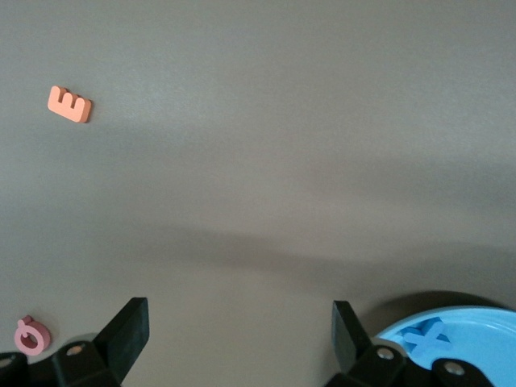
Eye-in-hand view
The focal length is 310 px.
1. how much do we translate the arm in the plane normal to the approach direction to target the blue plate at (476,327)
right 6.9 inches; down 1.7 inches
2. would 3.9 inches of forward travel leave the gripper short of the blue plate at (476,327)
no
